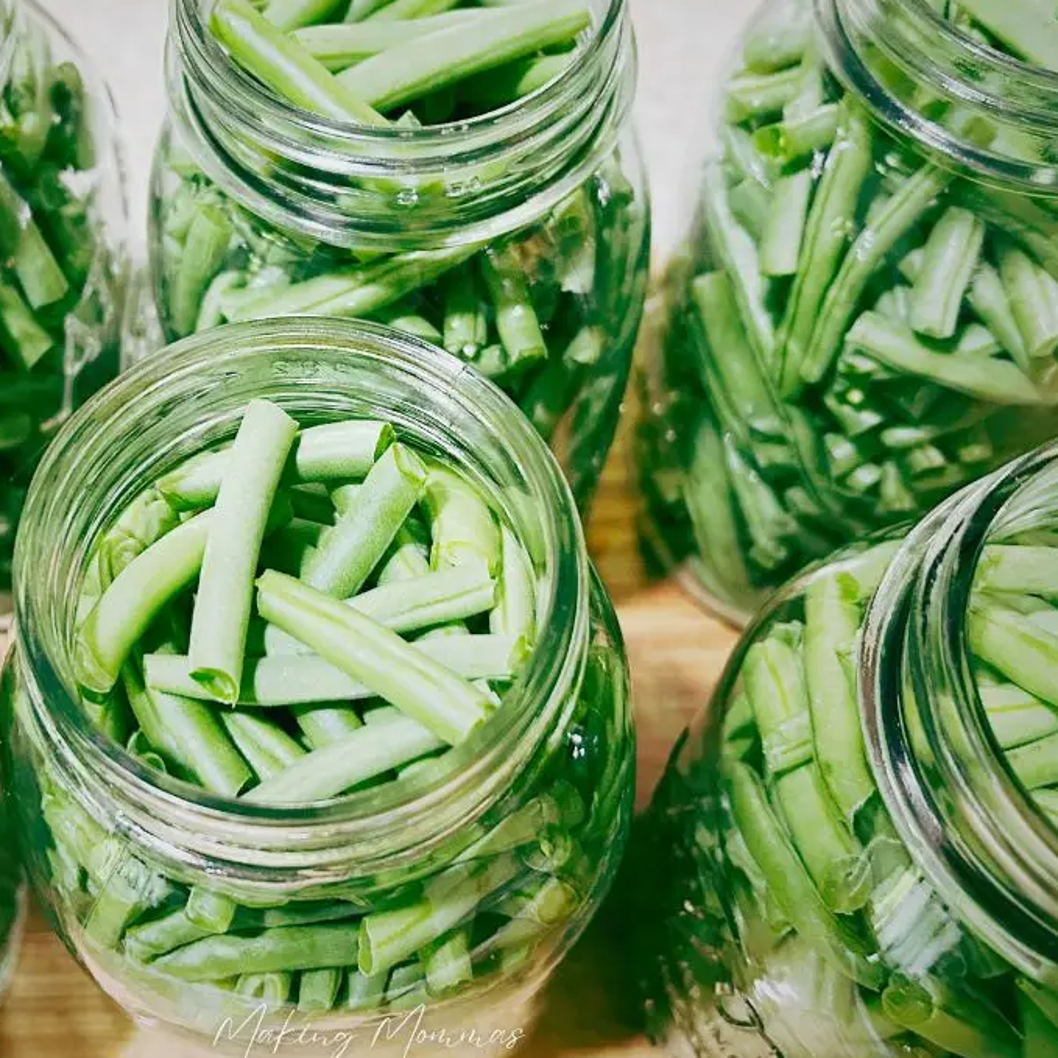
required jaw opening for the glass rim near (74, 552) (centimetres):
8.3
sensor-to-glass rim near (74, 552) distance (centimetres):
30.7
